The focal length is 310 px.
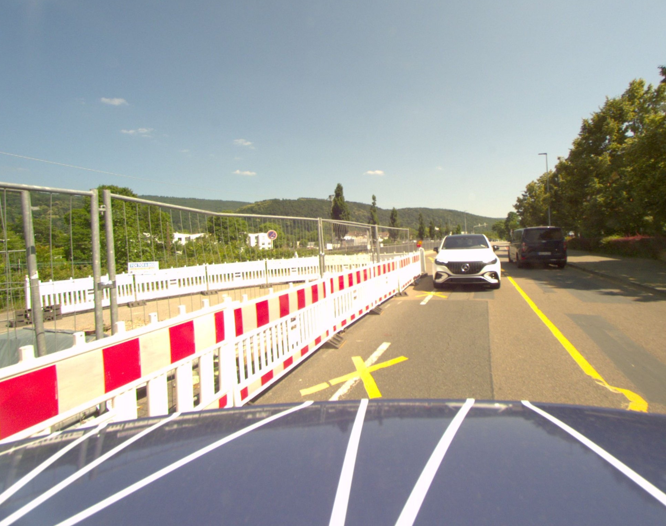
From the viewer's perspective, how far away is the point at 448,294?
901 cm

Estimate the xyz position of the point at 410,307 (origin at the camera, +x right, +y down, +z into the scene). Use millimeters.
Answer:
(1960, 1085, 7630)

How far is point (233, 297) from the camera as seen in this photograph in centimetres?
1174

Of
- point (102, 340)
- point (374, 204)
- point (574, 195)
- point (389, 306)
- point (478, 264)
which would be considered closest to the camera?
point (102, 340)

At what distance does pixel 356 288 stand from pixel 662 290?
27.4 ft

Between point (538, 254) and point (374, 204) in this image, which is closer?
point (538, 254)

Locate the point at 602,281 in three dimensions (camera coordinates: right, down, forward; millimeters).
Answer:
(9444, 653, 10015)

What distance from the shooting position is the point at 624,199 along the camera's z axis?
1697 cm

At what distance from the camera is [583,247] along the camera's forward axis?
21228 millimetres

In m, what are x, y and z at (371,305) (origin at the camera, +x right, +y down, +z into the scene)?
(0.87, 0.91, 6.73)

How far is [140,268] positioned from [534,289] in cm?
1795

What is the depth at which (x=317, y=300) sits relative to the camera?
4572mm

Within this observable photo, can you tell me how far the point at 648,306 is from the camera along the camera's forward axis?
6.43m

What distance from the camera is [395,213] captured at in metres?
36.0

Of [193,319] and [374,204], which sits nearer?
[193,319]

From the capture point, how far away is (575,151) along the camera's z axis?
21.0 m

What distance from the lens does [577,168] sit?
20103 millimetres

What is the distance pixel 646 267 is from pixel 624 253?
4.81 m

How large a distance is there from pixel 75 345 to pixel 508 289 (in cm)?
1004

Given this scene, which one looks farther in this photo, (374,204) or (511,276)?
(374,204)

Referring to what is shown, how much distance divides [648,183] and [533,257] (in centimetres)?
549

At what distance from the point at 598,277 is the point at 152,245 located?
68.2 feet

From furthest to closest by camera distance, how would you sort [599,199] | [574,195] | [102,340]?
[574,195]
[599,199]
[102,340]
